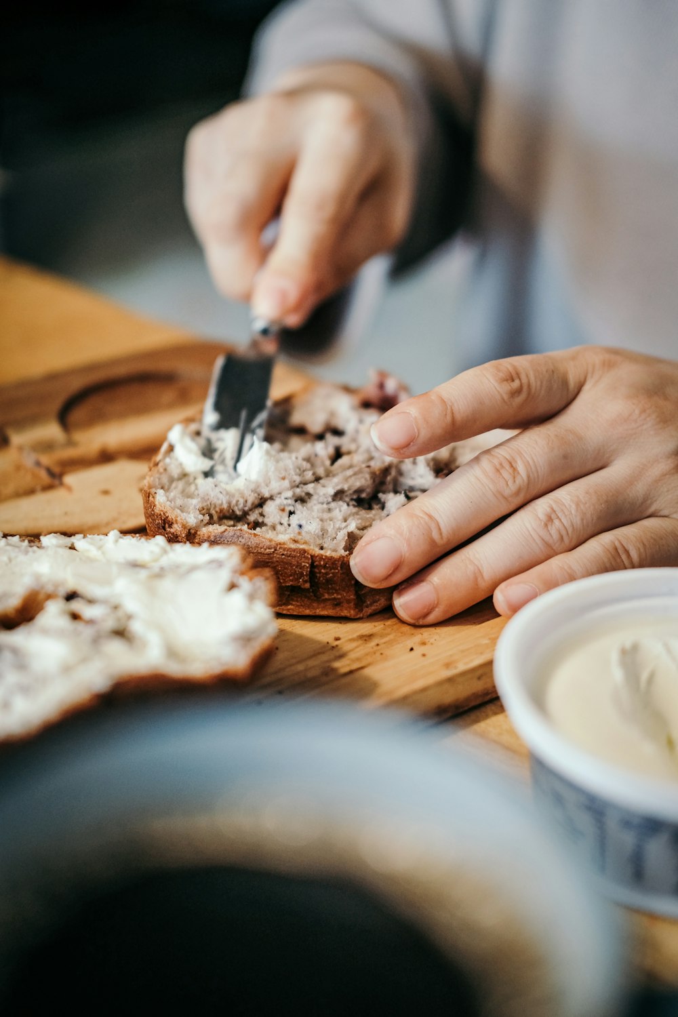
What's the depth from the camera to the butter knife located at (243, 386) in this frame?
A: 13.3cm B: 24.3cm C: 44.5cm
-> C
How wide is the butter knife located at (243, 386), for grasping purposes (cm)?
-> 1.9cm
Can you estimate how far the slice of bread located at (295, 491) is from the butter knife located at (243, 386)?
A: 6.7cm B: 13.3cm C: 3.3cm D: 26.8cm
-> A
